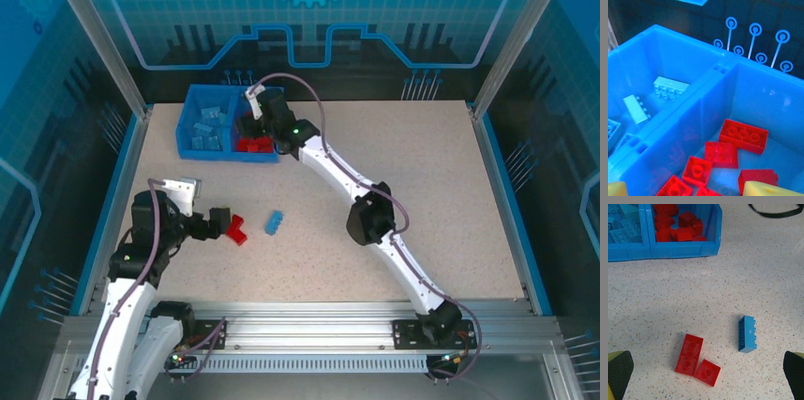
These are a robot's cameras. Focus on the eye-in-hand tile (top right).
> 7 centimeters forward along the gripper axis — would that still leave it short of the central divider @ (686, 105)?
yep
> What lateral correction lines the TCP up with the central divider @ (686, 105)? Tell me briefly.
About 0.3 centimeters right, I think.
